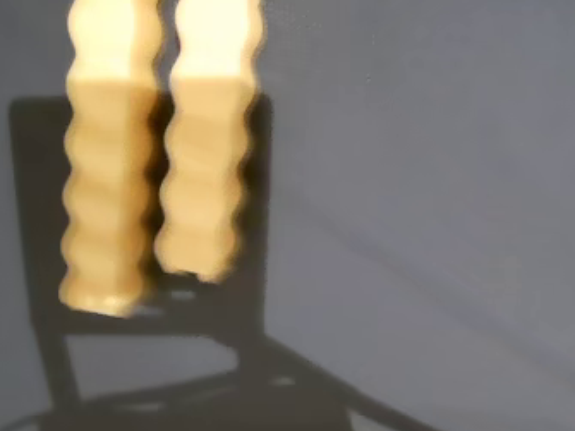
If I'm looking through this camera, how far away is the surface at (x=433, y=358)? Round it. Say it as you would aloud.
six inches

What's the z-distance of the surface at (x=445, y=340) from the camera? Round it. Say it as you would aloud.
six inches

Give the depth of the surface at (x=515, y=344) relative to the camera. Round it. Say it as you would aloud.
six inches

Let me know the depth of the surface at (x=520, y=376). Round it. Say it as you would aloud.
six inches

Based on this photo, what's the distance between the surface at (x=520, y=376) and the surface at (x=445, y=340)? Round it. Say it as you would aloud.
one inch

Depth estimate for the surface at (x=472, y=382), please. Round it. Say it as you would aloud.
six inches

